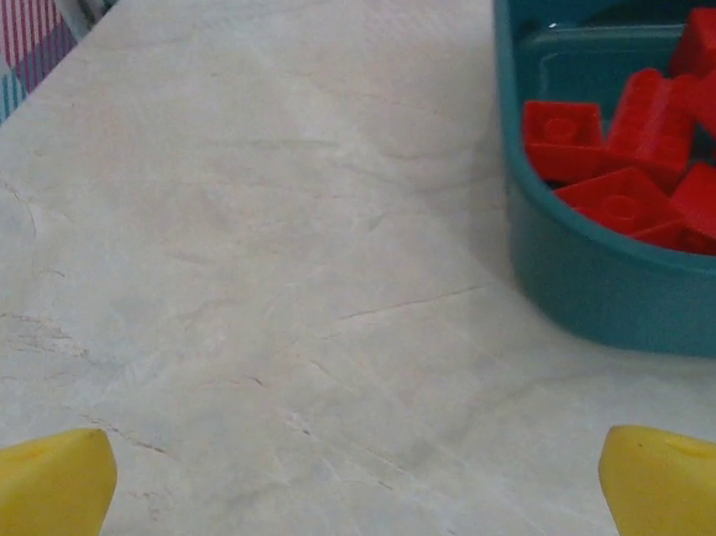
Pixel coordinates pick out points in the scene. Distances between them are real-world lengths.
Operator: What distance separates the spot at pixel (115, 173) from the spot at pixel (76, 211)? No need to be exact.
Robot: Straight line: 3 centimeters.
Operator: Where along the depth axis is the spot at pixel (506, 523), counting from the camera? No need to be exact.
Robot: 14 centimeters or so.
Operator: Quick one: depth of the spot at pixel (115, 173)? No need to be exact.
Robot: Estimated at 27 centimeters.
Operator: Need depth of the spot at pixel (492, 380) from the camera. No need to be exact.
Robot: The depth is 17 centimeters.
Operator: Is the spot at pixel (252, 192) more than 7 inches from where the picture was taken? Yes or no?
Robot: yes
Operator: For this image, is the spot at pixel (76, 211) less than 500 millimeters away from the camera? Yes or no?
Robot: yes
